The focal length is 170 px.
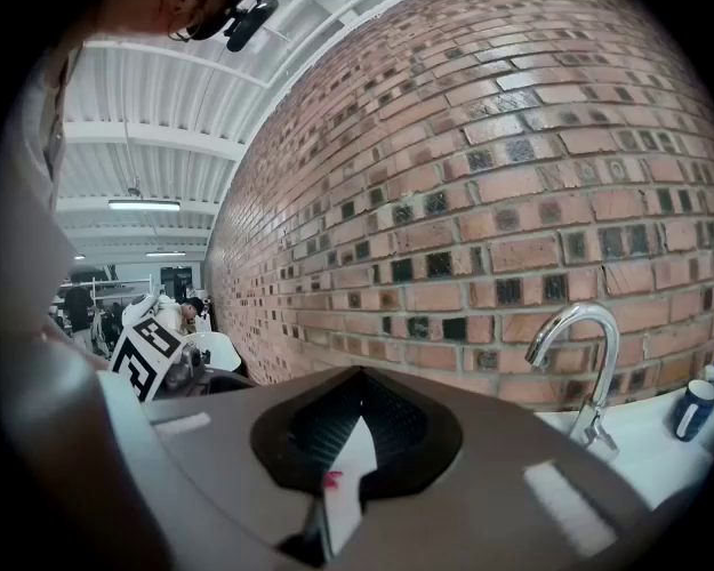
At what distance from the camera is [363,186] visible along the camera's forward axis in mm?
405

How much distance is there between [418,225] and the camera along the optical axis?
325 mm

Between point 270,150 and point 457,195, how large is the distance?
3.732ft

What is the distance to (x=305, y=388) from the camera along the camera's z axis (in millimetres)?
76

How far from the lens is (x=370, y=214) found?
397 millimetres

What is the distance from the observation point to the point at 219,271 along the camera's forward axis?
6.902ft

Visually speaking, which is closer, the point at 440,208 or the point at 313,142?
the point at 440,208

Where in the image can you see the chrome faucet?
(612, 344)

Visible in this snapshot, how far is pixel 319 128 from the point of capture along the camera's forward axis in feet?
1.699

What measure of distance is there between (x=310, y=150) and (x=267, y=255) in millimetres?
526

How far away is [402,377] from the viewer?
9.2 cm

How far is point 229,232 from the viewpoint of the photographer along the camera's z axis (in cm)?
158.9

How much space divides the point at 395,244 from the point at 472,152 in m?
0.243

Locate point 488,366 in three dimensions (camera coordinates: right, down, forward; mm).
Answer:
(238, 148, 250)

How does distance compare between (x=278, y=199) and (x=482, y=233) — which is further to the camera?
(x=278, y=199)

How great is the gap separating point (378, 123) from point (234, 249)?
5.074 feet

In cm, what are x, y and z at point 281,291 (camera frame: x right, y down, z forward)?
(-33.1, 2.8, 72.5)

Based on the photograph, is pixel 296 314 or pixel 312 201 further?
pixel 296 314
